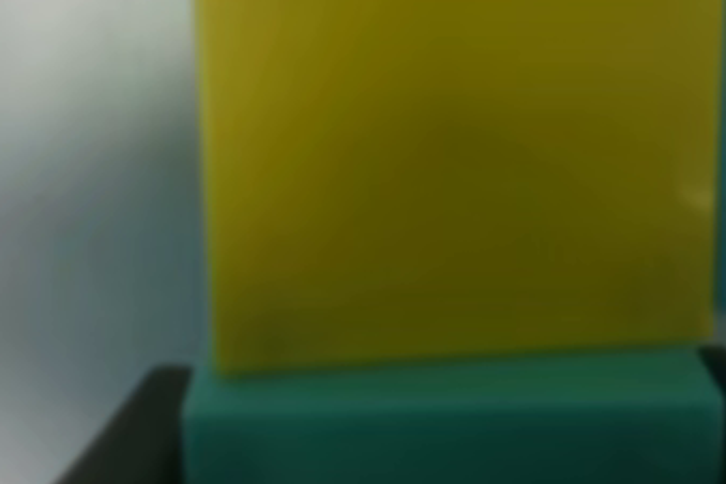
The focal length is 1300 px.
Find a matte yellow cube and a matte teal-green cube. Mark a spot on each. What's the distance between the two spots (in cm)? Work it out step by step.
Matte yellow cube: at (455, 101), depth ~ 10.9 cm
Matte teal-green cube: at (450, 476), depth ~ 11.1 cm
Gap in the image plane ~ 3.2 cm
Depth gap = 11.1 - 10.9 = 0.2 cm
Distance = sqrt(gap in the image plane**2 + depth gap**2) = sqrt(3.2**2 + 0.2**2) = 3.2 cm
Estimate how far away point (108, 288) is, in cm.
14.5
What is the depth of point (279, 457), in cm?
11.0
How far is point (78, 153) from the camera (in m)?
0.142
